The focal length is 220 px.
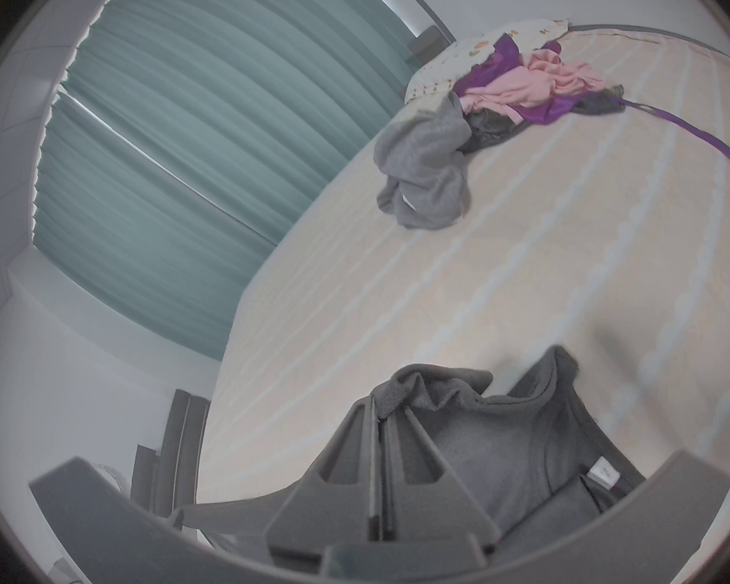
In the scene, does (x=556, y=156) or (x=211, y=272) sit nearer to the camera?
(x=556, y=156)

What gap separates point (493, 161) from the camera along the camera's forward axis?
0.273 m

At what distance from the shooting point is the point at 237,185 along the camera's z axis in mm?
1249

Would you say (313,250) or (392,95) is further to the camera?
(392,95)

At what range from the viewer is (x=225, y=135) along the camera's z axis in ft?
3.411

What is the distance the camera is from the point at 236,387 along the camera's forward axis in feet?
2.041

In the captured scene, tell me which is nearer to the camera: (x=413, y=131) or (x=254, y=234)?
(x=413, y=131)

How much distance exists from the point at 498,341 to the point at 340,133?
1491 mm

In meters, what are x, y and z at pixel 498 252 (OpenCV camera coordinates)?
(0.143, -0.042, 0.209)

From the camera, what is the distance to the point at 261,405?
1.428 feet

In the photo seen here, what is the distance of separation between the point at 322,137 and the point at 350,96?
31.5 centimetres

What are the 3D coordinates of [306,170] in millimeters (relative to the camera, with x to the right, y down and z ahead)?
(-391, -792, 1291)

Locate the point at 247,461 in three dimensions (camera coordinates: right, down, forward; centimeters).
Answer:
(-25.9, 36.9, 37.3)

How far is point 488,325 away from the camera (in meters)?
0.183

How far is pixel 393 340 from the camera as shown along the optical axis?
0.853ft

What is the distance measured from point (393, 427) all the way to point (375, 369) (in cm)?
19.4

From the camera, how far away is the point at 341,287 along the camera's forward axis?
0.416 metres

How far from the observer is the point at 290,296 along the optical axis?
0.605m

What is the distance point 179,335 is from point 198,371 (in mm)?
451

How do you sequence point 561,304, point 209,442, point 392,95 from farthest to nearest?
point 392,95 > point 209,442 > point 561,304

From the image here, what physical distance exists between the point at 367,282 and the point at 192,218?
167.4cm

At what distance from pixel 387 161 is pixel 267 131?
127.2 centimetres

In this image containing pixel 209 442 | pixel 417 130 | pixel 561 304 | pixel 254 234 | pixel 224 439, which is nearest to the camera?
pixel 561 304
